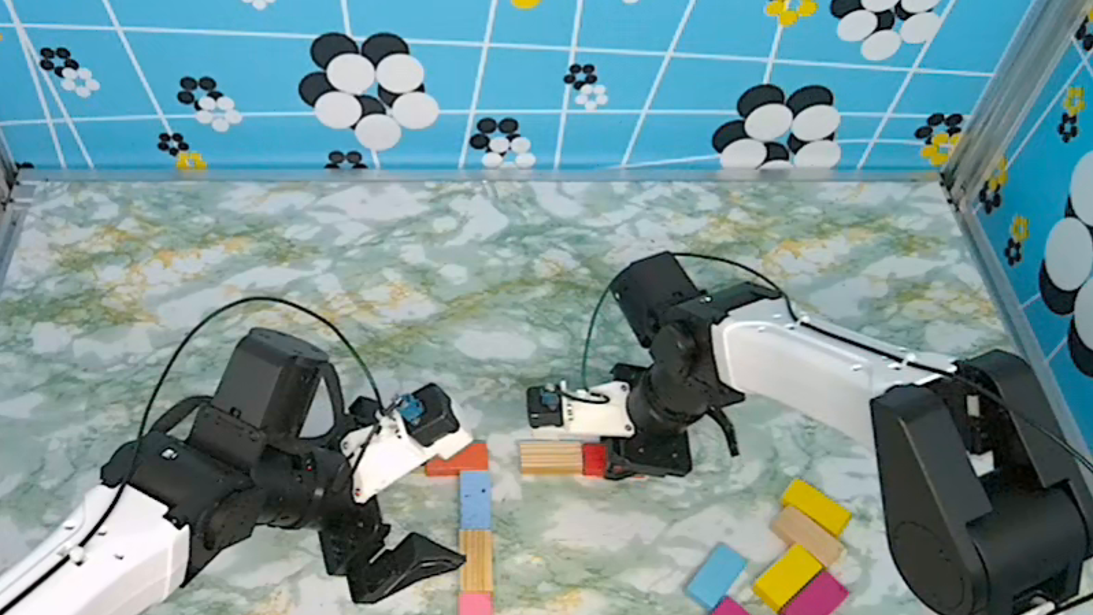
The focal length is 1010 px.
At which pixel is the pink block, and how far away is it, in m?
(474, 612), 0.885 m
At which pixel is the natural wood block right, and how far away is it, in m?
(792, 528), 0.933 m
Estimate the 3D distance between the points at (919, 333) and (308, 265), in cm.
66.8
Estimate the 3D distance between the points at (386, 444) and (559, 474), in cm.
33.5
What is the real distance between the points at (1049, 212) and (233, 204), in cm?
90.6
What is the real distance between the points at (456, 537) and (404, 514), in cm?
5.8
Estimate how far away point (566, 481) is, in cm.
97.4
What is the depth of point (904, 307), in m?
1.102
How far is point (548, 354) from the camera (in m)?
1.071
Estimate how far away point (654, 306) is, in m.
0.831
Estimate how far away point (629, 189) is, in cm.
122.0
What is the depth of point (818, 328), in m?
0.671
